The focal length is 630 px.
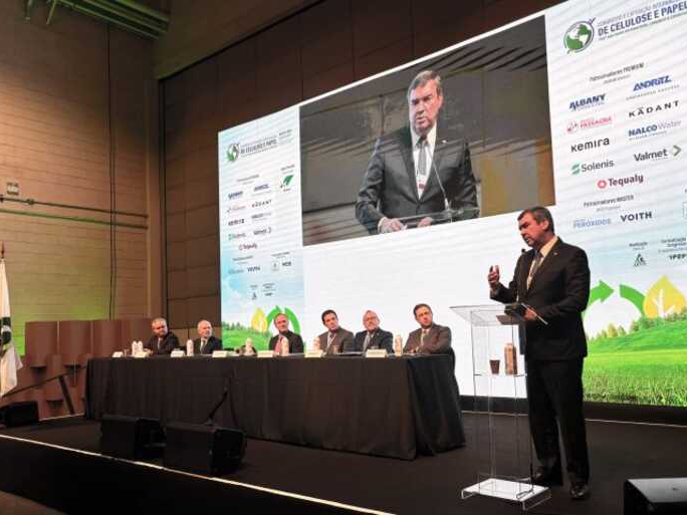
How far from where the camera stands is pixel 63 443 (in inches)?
174

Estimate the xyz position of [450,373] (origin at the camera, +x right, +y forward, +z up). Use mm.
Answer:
(643, 3783, -700)

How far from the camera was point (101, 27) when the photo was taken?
8.86m

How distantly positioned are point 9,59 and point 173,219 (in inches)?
111

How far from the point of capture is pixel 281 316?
6.19 metres

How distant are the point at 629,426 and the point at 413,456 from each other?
79.4 inches

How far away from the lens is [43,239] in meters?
7.94

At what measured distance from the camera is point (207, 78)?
8682mm

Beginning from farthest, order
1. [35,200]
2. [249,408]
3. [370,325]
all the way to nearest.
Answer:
[35,200] > [370,325] > [249,408]

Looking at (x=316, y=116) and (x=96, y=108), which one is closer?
(x=316, y=116)

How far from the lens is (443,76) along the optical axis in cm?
594

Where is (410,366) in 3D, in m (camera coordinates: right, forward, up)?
(0.36, 3.43, -0.60)

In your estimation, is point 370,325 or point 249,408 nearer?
point 249,408

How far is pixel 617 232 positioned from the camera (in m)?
4.65

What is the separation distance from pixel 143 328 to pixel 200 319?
0.74 metres

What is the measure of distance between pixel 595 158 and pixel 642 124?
40cm

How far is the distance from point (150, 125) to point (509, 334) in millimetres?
7839

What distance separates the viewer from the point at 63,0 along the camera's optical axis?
8145mm

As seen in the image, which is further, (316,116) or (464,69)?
(316,116)

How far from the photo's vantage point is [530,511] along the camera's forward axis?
2412 millimetres

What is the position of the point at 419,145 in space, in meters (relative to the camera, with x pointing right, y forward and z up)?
(0.73, 6.06, 1.08)

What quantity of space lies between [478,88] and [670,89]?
5.46 ft

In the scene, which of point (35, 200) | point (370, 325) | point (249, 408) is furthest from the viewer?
point (35, 200)
